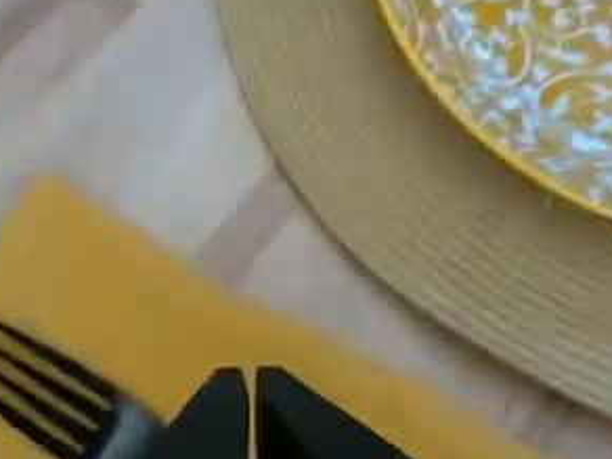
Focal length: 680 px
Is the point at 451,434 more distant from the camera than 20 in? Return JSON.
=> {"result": false}
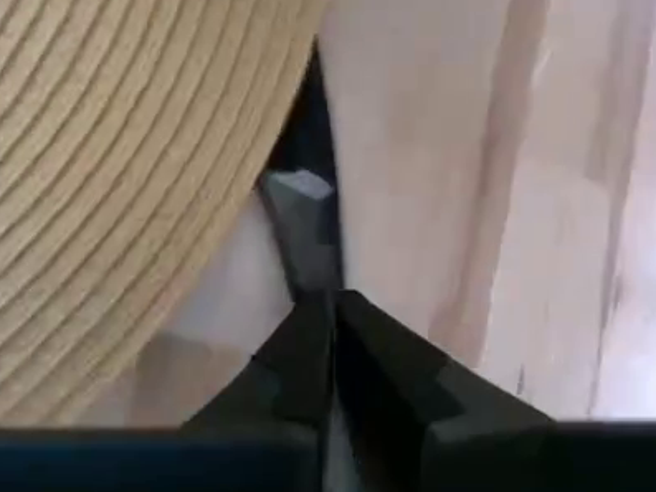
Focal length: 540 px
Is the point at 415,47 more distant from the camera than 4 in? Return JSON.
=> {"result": true}
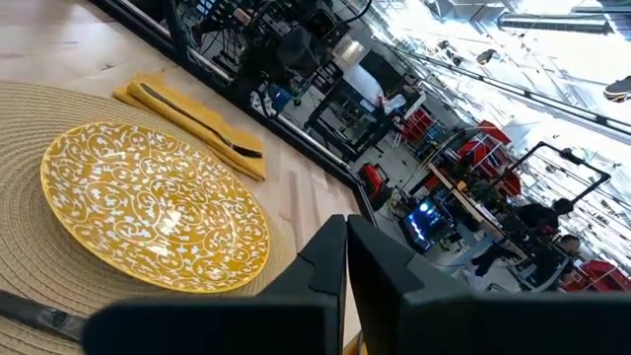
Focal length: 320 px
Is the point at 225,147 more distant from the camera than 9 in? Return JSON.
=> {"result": true}
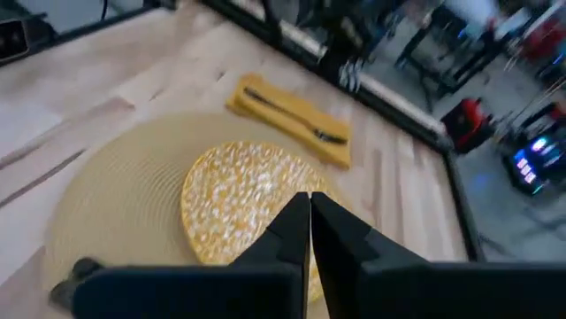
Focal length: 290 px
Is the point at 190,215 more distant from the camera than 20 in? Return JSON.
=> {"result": false}
